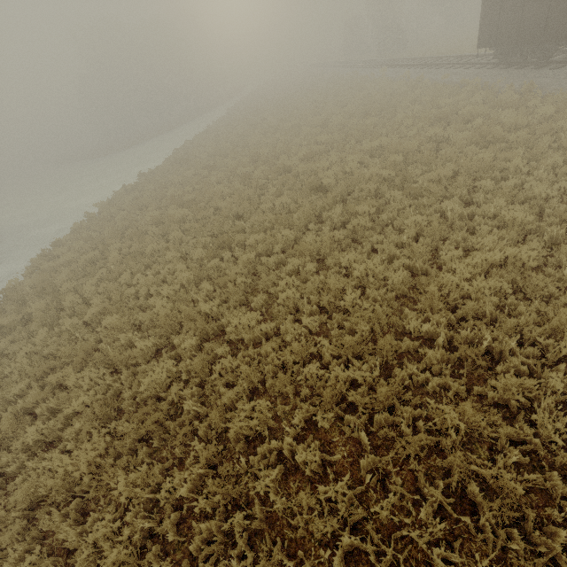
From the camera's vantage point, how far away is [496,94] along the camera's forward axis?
13719 millimetres

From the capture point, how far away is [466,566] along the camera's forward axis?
2.98m

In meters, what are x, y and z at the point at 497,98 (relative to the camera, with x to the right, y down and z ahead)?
(9.72, -8.39, 12.88)

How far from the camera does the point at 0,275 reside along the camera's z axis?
16.0 metres

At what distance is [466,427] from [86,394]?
7591 millimetres

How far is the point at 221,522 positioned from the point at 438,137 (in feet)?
46.6

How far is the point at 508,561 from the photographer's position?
3145 millimetres

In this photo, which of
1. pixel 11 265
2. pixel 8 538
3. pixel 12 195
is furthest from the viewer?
pixel 12 195

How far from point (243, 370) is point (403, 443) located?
2915 millimetres

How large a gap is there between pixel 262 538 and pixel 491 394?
389cm

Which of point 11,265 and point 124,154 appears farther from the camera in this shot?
point 124,154

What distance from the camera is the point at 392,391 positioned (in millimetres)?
4543

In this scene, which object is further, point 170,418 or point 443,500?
point 170,418

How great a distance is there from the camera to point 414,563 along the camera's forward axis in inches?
132

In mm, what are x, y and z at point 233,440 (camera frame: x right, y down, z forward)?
(-854, 2682, 4836)

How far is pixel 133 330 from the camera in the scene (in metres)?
8.09

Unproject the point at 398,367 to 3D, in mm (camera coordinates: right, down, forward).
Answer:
(2101, 1533, 5191)

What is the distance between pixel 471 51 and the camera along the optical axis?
71.4 ft

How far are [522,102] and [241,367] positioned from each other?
14850 millimetres

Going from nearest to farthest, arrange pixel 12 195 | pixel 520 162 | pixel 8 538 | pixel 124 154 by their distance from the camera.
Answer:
pixel 8 538 < pixel 520 162 < pixel 124 154 < pixel 12 195

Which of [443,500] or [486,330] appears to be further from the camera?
[486,330]

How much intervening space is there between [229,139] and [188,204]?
12632mm
